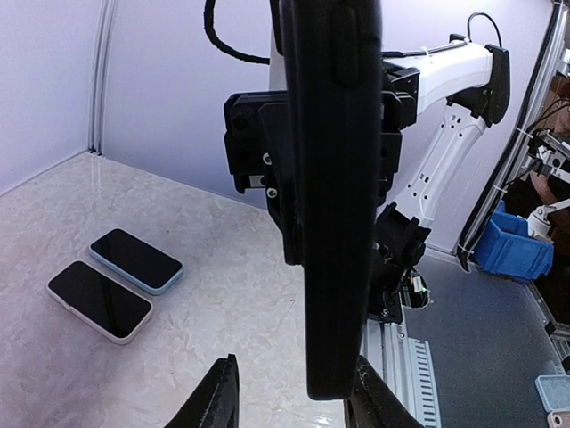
After flipping this image so left swaps with right, is the white-edged phone at x=116, y=311 on the right or left? Return JSON.
=> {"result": "right"}
Does the white-edged phone at x=116, y=311 appear somewhere other than left of the photo's centre? Return JSON.
=> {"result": "no"}
